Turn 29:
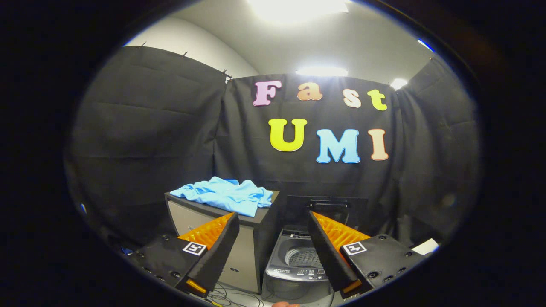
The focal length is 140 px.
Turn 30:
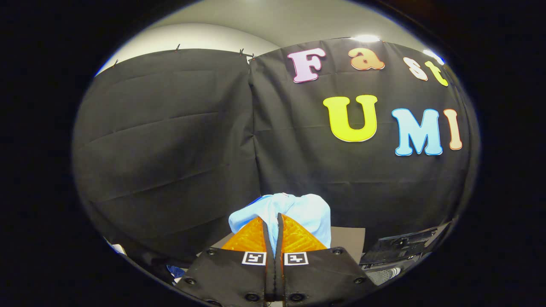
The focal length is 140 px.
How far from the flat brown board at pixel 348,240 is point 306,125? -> Looks like 71.6cm.
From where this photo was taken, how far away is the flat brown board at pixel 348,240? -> I'd estimate 28.2cm.
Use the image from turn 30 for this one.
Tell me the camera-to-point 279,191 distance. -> Point 279,191 sits about 90.8cm away.
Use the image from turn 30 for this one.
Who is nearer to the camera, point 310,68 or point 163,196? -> Point 163,196 is closer.
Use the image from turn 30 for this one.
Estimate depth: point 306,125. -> It's 80.7cm away.
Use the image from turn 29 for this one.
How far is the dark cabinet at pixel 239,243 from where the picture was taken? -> Its depth is about 34.1cm.
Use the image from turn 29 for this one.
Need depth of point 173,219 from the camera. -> Around 40.9cm.
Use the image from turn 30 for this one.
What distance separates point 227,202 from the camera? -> Roughly 78.3cm.
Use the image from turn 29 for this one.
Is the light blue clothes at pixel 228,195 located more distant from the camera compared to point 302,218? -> No
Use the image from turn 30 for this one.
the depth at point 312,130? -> About 80.2cm.
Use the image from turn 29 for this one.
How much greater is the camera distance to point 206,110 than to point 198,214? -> It's 65.8cm deeper.
